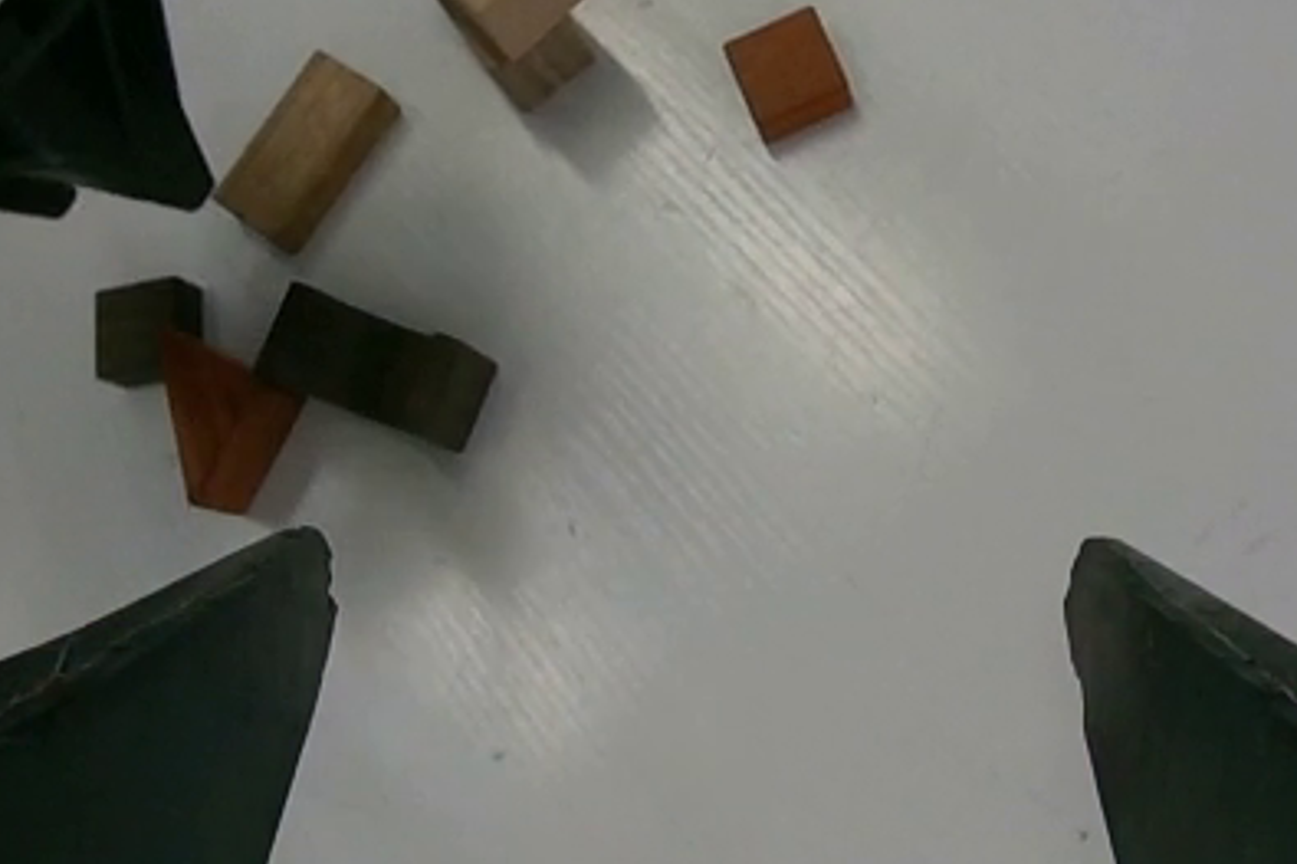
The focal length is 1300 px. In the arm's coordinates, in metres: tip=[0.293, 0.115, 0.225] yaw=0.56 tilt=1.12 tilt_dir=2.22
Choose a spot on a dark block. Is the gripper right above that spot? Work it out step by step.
Dark block: at (136, 313)
Going straight down, the gripper lands at: (881, 651)
Gap right in the picture ≈ -0.232 m
Gap up in the picture ≈ 0.105 m
Picture right, in the arm's axes = (cos(yaw), sin(yaw)) = (cos(0.56), sin(0.56)) = (0.847, 0.531)
Picture up, in the arm's axes = (-sin(yaw), cos(yaw)) = (-0.531, 0.847)
Move = gap right · picture right + gap up · picture up = -0.232 · (0.847, 0.531) + 0.105 · (-0.531, 0.847) = (-0.252, -0.034) m
Goal = tip + move = (0.293, 0.115) + (-0.252, -0.034) = (0.041, 0.081) m
Length of the move = √((-0.252)² + (-0.034)²) = 0.254 m
Lined up (within 0.02 m)? 0.254 ≥ 0.02, so no
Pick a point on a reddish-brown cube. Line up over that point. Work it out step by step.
Reddish-brown cube: at (786, 67)
Going straight down, the gripper lands at: (881, 651)
Gap right in the picture ≈ -0.023 m
Gap up in the picture ≈ 0.169 m
Picture right, in the arm's axes = (cos(yaw), sin(yaw)) = (cos(0.56), sin(0.56)) = (0.847, 0.531)
Picture up, in the arm's axes = (-sin(yaw), cos(yaw)) = (-0.531, 0.847)
Move = gap right · picture right + gap up · picture up = -0.023 · (0.847, 0.531) + 0.169 · (-0.531, 0.847) = (-0.109, 0.131) m
Goal = tip + move = (0.293, 0.115) + (-0.109, 0.131) = (0.184, 0.246) m
Length of the move = √((-0.109)² + 0.131²) = 0.170 m
Lined up to begin with (within 0.02 m)? 0.170 ≥ 0.02, so no
